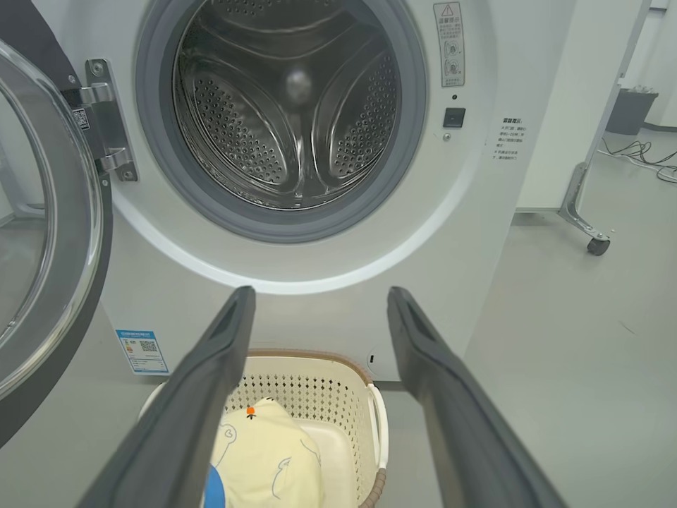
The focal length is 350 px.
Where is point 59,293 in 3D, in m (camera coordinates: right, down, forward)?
(-0.234, 0.033, 0.274)

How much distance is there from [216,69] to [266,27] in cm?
7.3

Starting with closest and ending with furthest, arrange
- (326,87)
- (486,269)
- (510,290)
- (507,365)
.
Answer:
(326,87) → (486,269) → (507,365) → (510,290)

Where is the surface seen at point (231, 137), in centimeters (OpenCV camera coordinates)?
(-13.4, -14.5, 42.1)

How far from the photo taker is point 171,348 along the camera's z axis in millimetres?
560

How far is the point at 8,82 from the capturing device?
0.787 ft

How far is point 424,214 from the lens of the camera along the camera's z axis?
0.451 meters

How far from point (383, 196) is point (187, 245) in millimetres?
276

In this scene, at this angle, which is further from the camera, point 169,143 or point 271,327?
point 271,327

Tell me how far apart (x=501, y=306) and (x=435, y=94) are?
61.5 centimetres

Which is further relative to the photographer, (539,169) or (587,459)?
(539,169)

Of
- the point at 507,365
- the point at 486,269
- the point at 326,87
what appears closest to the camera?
the point at 326,87

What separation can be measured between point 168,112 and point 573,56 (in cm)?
104.5

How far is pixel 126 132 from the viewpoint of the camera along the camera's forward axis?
1.243ft

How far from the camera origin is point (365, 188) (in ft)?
1.426

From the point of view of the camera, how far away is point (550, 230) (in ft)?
3.864

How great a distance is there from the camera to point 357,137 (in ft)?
1.362

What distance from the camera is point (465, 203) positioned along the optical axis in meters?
0.429

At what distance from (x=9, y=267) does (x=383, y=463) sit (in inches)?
16.09

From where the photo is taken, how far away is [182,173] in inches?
16.38

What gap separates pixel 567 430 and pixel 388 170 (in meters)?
0.524

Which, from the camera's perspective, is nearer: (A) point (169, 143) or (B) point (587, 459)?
(A) point (169, 143)

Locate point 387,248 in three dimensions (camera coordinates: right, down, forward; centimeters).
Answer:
(6.6, -0.7, 48.0)
